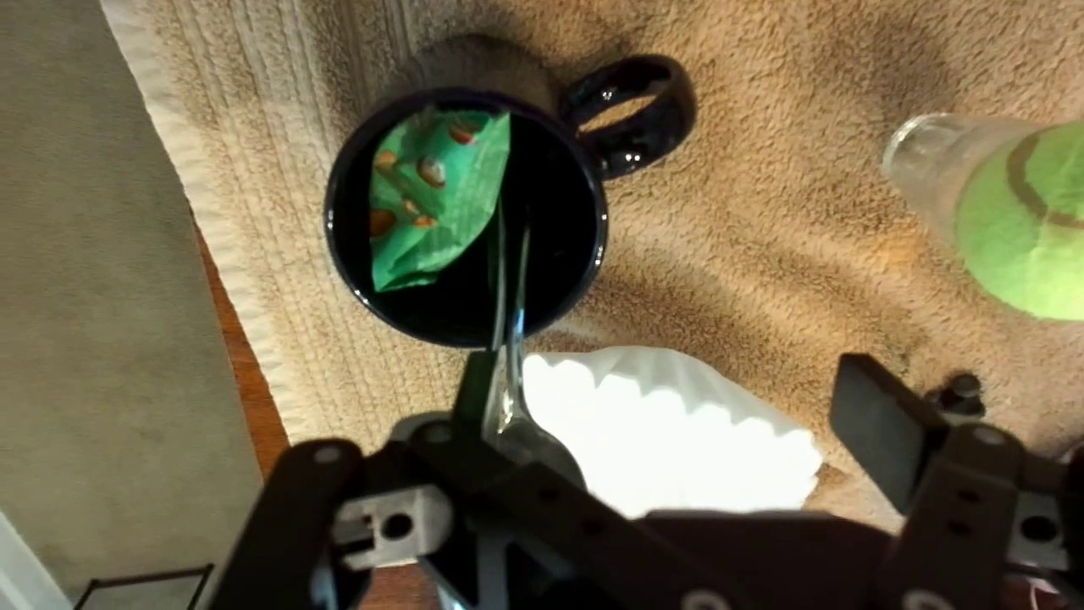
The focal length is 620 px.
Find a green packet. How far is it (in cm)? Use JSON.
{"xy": [441, 200], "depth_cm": 19.1}
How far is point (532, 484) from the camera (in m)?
0.09
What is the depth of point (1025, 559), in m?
0.12
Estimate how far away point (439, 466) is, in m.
0.11
